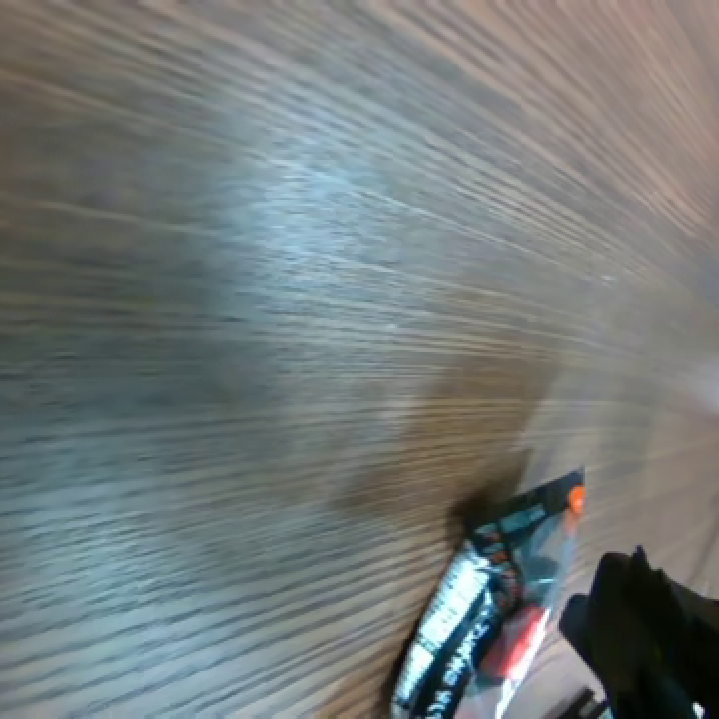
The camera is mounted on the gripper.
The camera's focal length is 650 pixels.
EE-frame vertical error the packet @ x=480, y=630 (centimetres; use signs: + is up) = -10.5
forward distance from fingertips along the gripper's pointing direction to the packet @ x=480, y=630 (centimetres) = 8.5
TCP lateral offset to the packet @ x=480, y=630 (centimetres; positive means right) = 7.3
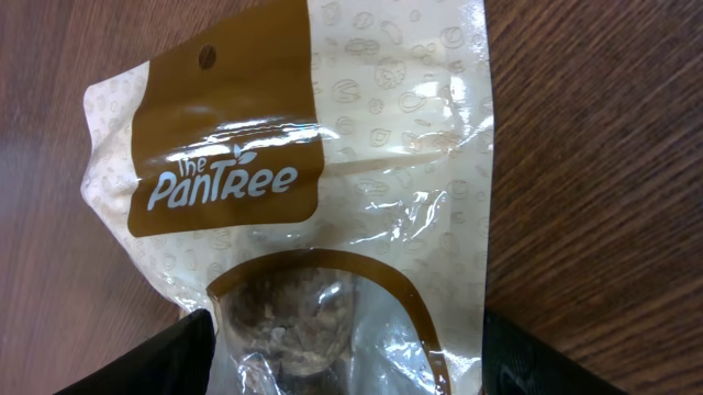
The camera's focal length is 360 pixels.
EE-frame vertical error the packet @ x=287, y=185 (centimetres; positive means up) = 3.6
forward distance from fingertips along the gripper's pointing direction to the packet @ x=287, y=185 (centimetres) = 1.2
TCP lateral offset to the packet @ x=287, y=185 (centimetres; count right as positive) = -1.5
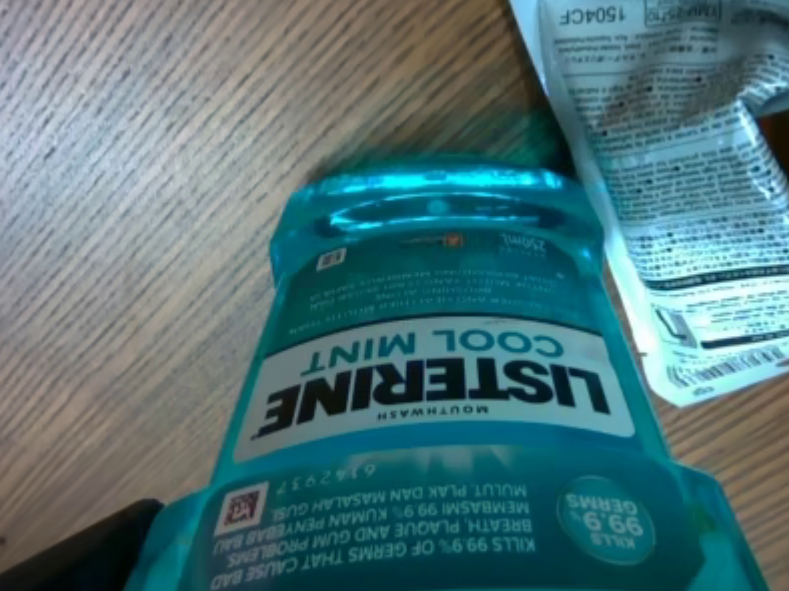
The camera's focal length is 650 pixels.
EE-frame vertical error the blue mouthwash bottle @ x=453, y=509 (centimetres; use signs: + is up) = 2.3
TCP lateral offset to the blue mouthwash bottle @ x=453, y=509 (centimetres; count right as positive) = -0.3
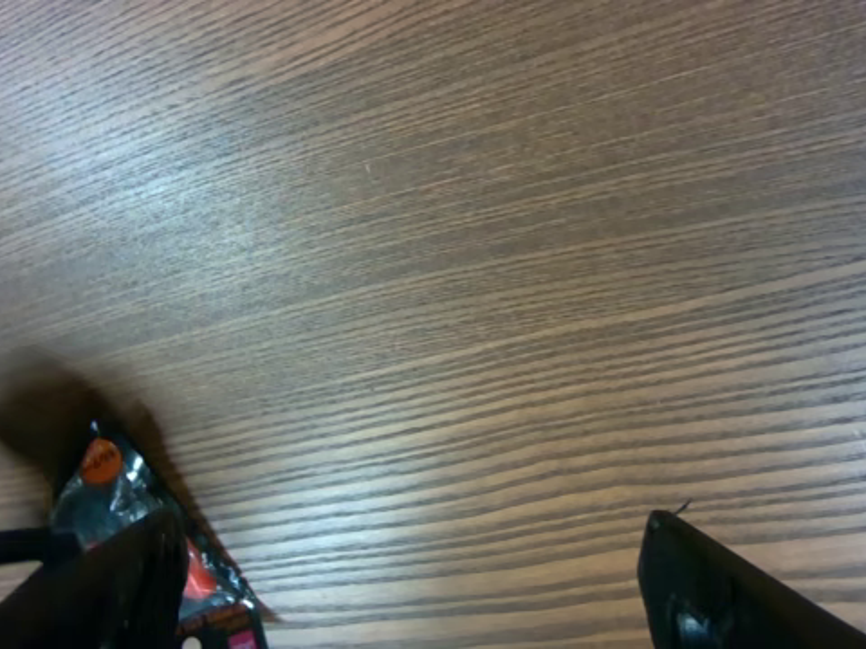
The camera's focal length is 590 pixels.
TCP lateral offset to the packet @ x=112, y=493 (centimetres; use signs: + is right) = -13.9
